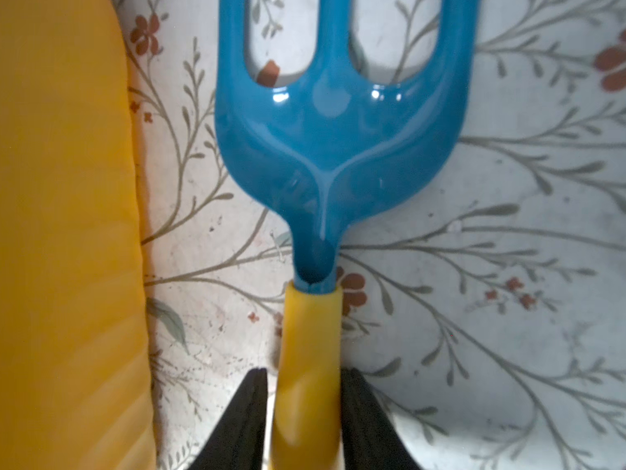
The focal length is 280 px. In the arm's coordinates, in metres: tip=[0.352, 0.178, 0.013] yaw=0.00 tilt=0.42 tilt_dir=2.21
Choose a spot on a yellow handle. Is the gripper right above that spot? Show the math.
Yellow handle: at (305, 428)
Where the gripper would land: (308, 385)
Gap right in the picture ≈ 0.003 m
Gap up in the picture ≈ -0.003 m
Picture right, in the arm's axes = (cos(yaw), sin(yaw)) = (cos(0.00), sin(0.00)) = (1.000, 0.000)
Picture up, in the arm's axes = (-sin(yaw), cos(yaw)) = (0.000, 1.000)
Move = gap right × picture right + gap up × picture up = 0.003 × (1.000, 0.000) + (-0.003) × (0.000, 1.000) = (0.003, -0.003) m
Target = tip + move = (0.352, 0.178) + (0.003, -0.003) = (0.355, 0.175) m
Distance to move = √(0.003² + (-0.003)²) = 0.004 m
Lined up (within 0.02 m)? 0.004 < 0.02, so yes
